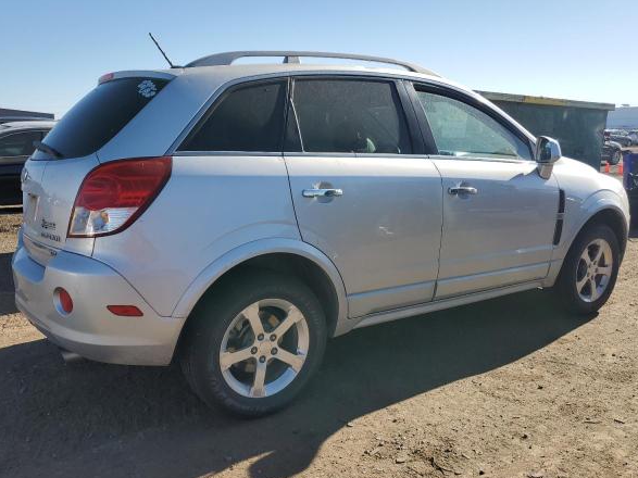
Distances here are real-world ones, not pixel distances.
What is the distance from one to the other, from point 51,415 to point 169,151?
1.63 m

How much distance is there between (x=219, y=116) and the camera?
9.63 feet

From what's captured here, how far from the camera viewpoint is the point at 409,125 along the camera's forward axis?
3.66 metres

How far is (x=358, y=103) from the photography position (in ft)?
11.5

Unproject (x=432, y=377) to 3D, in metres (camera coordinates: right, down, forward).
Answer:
(0.73, 0.89, 3.67)

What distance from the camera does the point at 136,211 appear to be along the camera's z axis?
2.61 meters

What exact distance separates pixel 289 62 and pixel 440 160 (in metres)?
1.15

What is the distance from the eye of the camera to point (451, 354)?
13.3 ft

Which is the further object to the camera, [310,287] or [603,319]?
[603,319]

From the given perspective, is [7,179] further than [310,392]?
Yes

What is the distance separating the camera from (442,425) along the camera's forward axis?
10.1 ft

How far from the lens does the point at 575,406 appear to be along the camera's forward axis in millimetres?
3296

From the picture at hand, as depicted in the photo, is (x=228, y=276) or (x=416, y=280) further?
(x=416, y=280)

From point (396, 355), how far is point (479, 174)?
1376 millimetres

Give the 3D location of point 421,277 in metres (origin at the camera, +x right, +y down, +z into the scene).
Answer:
(0.65, 0.24, 3.61)

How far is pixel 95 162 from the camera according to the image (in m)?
2.69

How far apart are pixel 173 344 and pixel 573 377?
8.35ft

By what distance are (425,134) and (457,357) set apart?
1561 millimetres

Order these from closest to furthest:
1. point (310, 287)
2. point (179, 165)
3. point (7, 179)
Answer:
point (179, 165), point (310, 287), point (7, 179)

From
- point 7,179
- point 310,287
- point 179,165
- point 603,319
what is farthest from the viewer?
point 7,179

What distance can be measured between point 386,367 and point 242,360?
120 cm

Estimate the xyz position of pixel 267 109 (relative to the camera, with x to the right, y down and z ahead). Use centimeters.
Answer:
(-28, -71, 311)

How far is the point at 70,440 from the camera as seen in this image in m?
2.88
